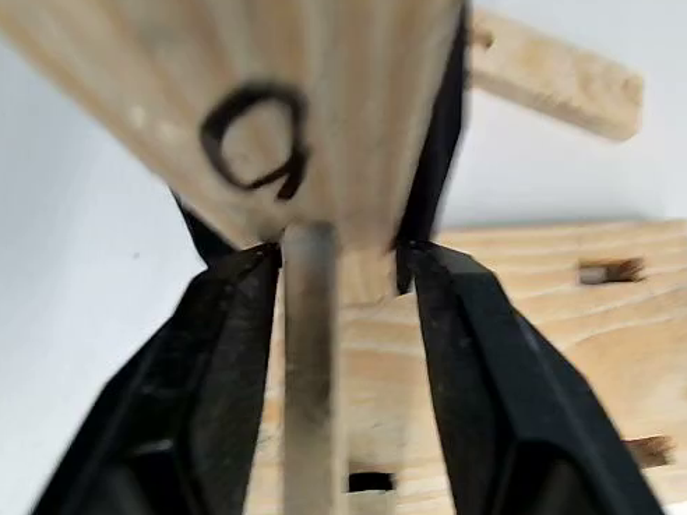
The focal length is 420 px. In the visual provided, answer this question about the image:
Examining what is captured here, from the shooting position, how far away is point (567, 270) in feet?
0.669

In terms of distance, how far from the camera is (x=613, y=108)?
0.744ft

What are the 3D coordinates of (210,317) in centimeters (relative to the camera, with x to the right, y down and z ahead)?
(-2.1, 1.0, 6.8)

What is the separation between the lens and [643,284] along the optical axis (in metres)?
0.208

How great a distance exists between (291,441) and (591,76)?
0.781ft

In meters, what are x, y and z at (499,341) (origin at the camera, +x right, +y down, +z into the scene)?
(0.023, 0.012, 0.063)

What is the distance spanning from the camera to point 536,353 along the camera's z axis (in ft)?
0.204

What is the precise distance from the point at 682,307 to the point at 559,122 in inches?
4.57

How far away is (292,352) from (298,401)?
0.011 m

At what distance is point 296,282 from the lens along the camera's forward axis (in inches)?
3.90

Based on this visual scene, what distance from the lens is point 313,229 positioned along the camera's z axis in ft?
0.324

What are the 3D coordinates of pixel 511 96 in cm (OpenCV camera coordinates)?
(9.5, -9.1, 23.7)

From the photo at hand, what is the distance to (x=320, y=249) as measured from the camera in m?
0.100

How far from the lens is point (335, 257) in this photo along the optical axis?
10.2 cm

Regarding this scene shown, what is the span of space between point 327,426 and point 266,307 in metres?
0.031

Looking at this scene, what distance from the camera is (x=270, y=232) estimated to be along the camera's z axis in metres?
0.103

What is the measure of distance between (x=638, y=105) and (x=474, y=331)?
0.768 feet
